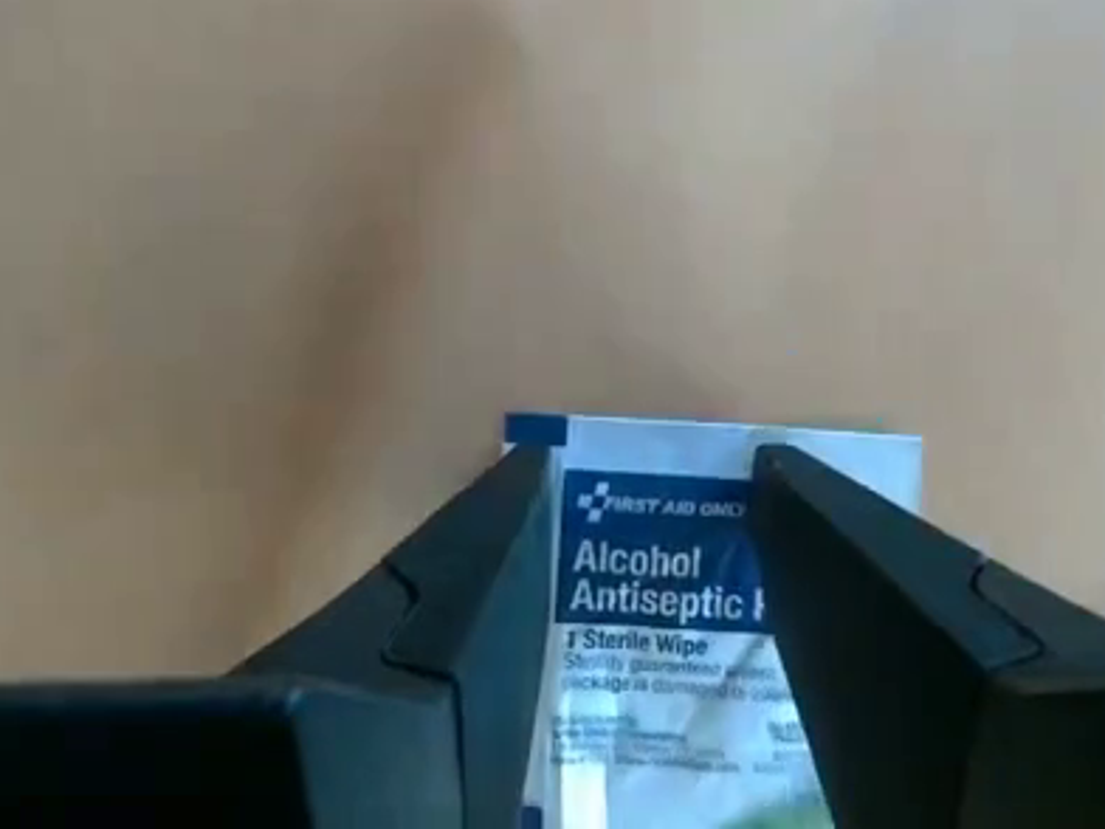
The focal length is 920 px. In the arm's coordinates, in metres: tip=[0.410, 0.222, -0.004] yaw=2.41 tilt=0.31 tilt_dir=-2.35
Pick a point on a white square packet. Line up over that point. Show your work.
White square packet: pixel (661, 590)
Going straight down, the gripper lands at: (667, 478)
Gap right in the picture ≈ -0.001 m
Gap up in the picture ≈ -0.012 m
Picture right, in the arm's axes = (cos(yaw), sin(yaw)) = (cos(2.41), sin(2.41)) = (-0.744, 0.668)
Picture up, in the arm's axes = (-sin(yaw), cos(yaw)) = (-0.668, -0.744)
Move = gap right · picture right + gap up · picture up = -0.001 · (-0.744, 0.668) + (-0.012) · (-0.668, -0.744) = (0.009, 0.008) m
Goal = tip + move = (0.410, 0.222) + (0.009, 0.008) = (0.419, 0.230) m
Distance to move = √(0.009² + 0.008²) = 0.012 m
Lined up before moving (within 0.02 m)? 0.012 < 0.02, so yes
